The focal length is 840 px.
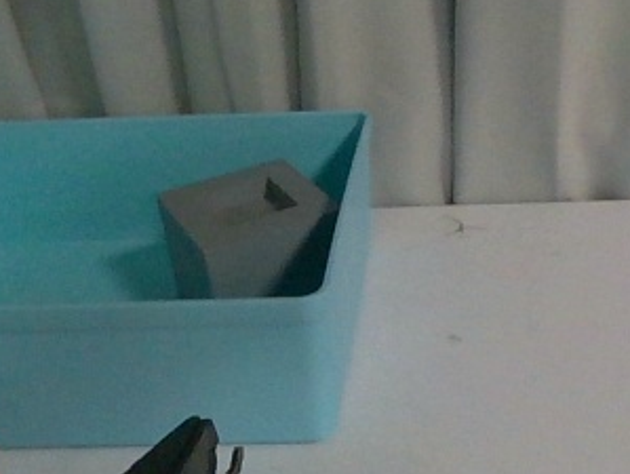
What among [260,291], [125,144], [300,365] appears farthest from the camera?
[125,144]

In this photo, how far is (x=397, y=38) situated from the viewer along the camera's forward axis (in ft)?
2.013

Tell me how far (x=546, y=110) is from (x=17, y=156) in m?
0.396

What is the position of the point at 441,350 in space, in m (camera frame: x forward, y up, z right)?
(0.528, -0.072, 0.081)

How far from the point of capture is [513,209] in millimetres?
671

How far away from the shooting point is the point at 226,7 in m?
0.602

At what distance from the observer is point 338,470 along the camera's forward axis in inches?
17.82

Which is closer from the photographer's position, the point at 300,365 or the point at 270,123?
the point at 300,365

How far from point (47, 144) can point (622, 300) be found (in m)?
0.432

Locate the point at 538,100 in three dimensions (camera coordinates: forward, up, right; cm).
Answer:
(61.5, 10.3, 16.8)

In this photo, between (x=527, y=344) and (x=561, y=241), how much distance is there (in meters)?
0.129

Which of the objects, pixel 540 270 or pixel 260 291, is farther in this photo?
pixel 540 270

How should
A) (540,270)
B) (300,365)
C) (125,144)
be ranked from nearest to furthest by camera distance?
(300,365), (540,270), (125,144)

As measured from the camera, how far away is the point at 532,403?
0.475 meters

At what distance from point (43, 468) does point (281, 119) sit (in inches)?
10.96

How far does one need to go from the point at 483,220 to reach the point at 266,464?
0.290 meters

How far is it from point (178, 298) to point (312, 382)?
197 millimetres

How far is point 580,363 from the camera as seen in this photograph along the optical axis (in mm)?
501

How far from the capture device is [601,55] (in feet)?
1.961

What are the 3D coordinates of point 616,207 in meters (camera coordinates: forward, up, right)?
(0.657, 0.024, 0.245)

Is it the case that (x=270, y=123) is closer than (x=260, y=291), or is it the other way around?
(x=260, y=291)

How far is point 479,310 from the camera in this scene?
22.03 inches

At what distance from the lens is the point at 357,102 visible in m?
0.643
